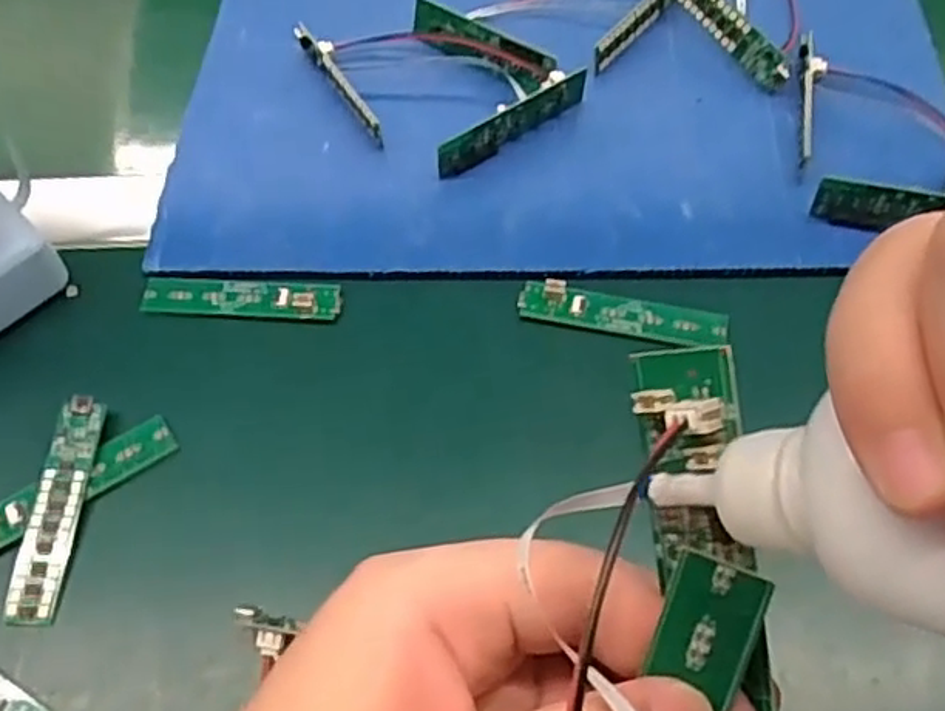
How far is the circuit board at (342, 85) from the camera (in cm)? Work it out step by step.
Edge pixels: (295, 25), (382, 137)
Physical span ≈ 6.8 cm
Span in pixels = √((382 − 295)² + (137 − 25)²) = 142 px
Focal length ≈ 890 px
Depth = focal length × physical span ÷ span in pixels = 890 × 6.8 ÷ 142 = 42.6 cm
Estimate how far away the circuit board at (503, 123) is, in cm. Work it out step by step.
Edge pixels: (437, 167), (585, 82)
Physical span ≈ 7.8 cm
Span in pixels = √((585 − 437)² + (167 − 82)²) = 171 px
Depth = focal length × physical span ÷ span in pixels = 890 × 7.8 ÷ 171 = 40.6 cm
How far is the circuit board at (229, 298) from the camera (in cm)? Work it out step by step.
Edge pixels: (142, 295), (342, 303)
Physical span ≈ 8.5 cm
Span in pixels = √((342 − 142)² + (303 − 295)²) = 200 px
Depth = focal length × physical span ÷ span in pixels = 890 × 8.5 ÷ 200 = 37.8 cm
